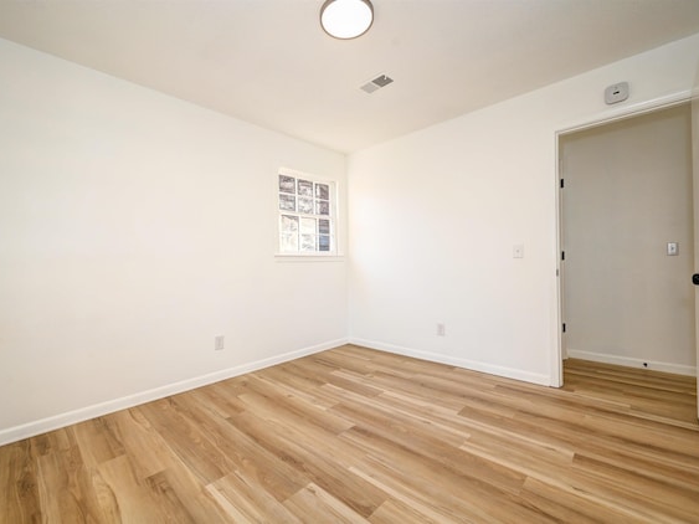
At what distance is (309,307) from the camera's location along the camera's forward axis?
371 cm

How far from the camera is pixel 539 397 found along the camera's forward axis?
2.45m

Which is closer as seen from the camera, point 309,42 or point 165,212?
point 309,42

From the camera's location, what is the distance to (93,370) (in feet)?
6.97

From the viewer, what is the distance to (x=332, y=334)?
3.99 m

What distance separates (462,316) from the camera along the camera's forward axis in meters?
3.18

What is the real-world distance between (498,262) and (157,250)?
3.06 m

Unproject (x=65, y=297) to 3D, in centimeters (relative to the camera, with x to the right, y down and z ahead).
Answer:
(-199, 25, 202)

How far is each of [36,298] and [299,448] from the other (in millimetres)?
1988

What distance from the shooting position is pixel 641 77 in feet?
7.61

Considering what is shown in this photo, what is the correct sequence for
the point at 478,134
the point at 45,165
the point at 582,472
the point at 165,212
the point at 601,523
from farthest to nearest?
the point at 478,134 > the point at 165,212 > the point at 45,165 > the point at 582,472 > the point at 601,523

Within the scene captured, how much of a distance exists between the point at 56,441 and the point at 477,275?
3.50 metres

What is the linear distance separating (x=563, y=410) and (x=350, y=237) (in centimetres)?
284

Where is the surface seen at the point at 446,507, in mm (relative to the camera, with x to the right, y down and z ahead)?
(415, 1066, 1347)

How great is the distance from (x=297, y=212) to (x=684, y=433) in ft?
11.8

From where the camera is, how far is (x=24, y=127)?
1.89m

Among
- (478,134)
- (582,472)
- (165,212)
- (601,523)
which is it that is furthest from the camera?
(478,134)

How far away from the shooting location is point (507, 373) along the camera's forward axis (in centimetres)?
289

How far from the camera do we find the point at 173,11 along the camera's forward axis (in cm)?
172

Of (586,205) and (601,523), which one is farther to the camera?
(586,205)

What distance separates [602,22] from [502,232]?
5.09ft

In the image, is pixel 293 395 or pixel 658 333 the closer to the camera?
pixel 293 395

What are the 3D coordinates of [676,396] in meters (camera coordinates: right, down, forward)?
(2.50, 1.04, 2.48)
